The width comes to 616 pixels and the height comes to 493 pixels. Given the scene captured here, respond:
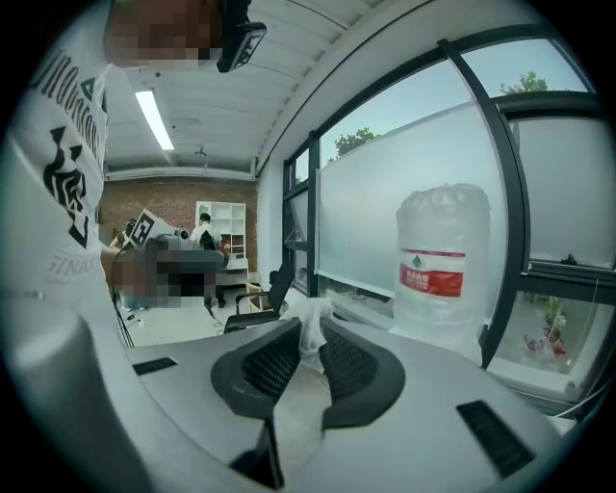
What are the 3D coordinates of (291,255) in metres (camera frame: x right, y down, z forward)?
(-0.335, 0.128, 2.500)

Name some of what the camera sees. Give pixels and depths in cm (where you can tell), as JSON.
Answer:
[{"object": "scrap", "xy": [312, 324], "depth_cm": 10.4}, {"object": "windows", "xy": [375, 202]}]

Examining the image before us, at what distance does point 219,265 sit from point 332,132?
6.192ft

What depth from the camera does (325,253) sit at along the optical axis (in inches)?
64.41

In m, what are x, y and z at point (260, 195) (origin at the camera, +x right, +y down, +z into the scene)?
(-1.070, -1.120, 2.906)

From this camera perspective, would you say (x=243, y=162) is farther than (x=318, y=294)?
Yes

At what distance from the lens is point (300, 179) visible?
2.132 m

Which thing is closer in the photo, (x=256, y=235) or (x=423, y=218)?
(x=423, y=218)

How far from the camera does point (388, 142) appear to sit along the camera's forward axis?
0.868 metres

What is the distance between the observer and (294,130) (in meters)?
1.629

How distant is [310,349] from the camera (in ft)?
0.308

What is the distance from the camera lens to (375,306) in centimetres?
117.7

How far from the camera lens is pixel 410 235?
329 mm

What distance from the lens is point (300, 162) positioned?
2127mm

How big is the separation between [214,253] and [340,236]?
1.298 metres

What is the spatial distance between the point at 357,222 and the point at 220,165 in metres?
3.231

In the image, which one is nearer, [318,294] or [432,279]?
[432,279]

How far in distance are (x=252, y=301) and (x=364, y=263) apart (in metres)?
1.346
